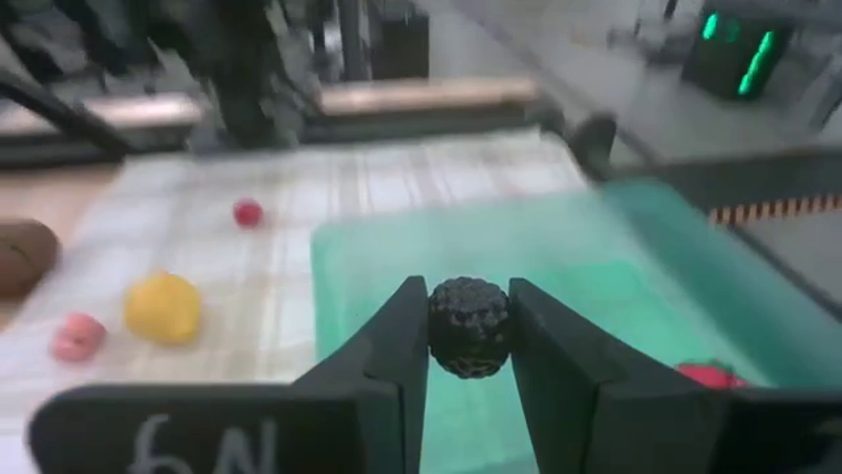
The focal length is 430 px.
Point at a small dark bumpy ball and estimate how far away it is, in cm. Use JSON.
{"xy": [469, 302], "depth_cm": 9.7}
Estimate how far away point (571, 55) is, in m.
3.46
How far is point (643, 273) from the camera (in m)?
0.33
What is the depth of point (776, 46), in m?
2.60
